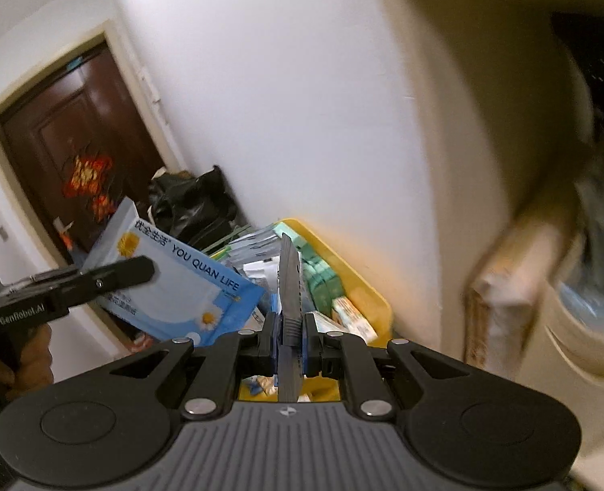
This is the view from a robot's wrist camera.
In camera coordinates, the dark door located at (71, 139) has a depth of 137 centimeters.
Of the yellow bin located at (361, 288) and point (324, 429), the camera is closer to point (324, 429).
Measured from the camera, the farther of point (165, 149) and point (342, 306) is point (165, 149).
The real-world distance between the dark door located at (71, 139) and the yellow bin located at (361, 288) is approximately 196 centimeters.
